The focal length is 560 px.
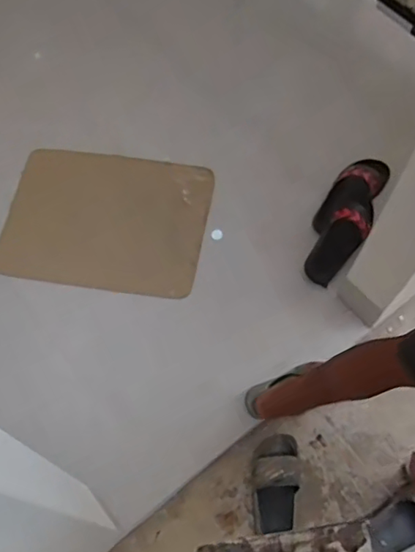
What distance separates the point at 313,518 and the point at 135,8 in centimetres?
214.2

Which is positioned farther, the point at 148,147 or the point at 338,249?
the point at 148,147

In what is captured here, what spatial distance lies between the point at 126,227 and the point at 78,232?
13.5cm

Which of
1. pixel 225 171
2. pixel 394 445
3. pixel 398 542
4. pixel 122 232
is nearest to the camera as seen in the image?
pixel 398 542

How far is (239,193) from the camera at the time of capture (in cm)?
198.7

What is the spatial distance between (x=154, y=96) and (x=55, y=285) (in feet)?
3.72

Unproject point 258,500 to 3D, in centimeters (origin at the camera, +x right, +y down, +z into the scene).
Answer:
(12.3, 54.7, 133.1)

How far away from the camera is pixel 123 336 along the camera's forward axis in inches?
61.75

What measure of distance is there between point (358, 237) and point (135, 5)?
1.57 m

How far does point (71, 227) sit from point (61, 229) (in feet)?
0.09

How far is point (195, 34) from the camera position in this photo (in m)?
2.42

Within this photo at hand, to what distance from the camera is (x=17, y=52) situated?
90.02 inches

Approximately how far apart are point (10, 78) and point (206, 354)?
1.44 m

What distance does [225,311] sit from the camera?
203.1 cm

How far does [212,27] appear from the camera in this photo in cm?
239.7

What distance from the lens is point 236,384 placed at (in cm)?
155.5

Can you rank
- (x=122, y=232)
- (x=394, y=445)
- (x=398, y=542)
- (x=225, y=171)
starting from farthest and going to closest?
(x=225, y=171) > (x=122, y=232) > (x=394, y=445) > (x=398, y=542)

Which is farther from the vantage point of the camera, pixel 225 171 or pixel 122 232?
pixel 225 171

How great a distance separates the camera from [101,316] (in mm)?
1564

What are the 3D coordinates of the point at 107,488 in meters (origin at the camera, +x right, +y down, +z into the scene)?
(-0.271, 0.575, 1.461)

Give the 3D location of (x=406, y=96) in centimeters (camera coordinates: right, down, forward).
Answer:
(60.2, -54.1, 183.4)

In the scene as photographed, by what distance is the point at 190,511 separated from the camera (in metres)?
1.34

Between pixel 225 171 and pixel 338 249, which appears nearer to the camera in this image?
pixel 338 249
